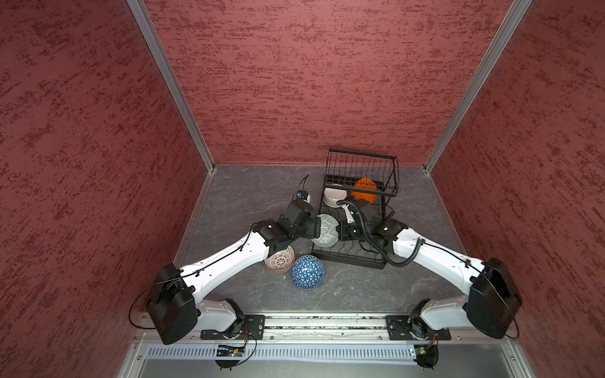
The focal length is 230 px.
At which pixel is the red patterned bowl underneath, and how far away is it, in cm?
(273, 270), 81.1 cm
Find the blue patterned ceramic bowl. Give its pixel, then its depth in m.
(308, 272), 0.846 m
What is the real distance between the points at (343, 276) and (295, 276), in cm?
18.9
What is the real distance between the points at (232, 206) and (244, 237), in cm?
57.8
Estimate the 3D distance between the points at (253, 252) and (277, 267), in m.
0.377
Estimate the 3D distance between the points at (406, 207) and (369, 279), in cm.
40.7
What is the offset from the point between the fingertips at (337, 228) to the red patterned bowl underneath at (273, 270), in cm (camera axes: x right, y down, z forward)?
-22.8, 14.4, -3.2
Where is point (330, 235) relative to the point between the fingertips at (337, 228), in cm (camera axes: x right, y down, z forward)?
-2.4, 2.8, 1.8
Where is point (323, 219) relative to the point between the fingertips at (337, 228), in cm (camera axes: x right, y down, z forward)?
-4.8, -3.0, 2.0
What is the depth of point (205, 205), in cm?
108.1
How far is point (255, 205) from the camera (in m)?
1.073
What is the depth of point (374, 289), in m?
0.839
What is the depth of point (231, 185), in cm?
115.6
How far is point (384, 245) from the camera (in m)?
0.588
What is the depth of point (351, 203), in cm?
62.3
